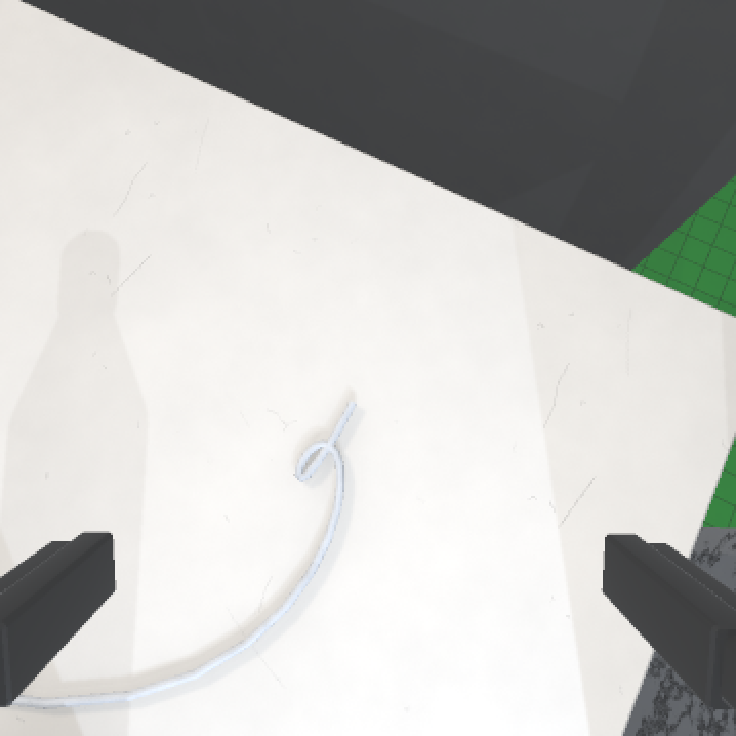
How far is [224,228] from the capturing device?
0.318 meters

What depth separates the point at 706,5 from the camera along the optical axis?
15.86 inches

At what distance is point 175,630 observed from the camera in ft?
0.857

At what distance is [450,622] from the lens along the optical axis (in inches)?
10.29

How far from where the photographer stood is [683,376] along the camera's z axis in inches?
11.51

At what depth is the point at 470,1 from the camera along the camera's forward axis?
48.8 cm

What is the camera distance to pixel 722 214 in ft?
3.981

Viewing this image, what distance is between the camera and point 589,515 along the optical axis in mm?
274

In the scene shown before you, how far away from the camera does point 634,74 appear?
47.6cm
